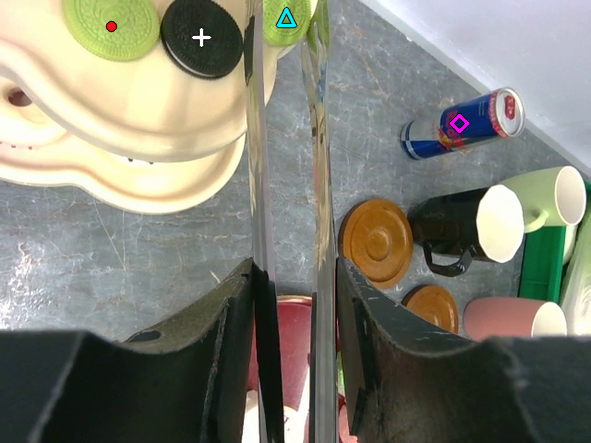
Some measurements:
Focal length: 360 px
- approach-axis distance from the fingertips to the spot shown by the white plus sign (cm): 13.2
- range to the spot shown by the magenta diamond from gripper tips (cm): 32.7
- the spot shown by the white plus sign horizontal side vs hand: left
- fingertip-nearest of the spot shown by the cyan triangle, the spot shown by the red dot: spot shown by the cyan triangle
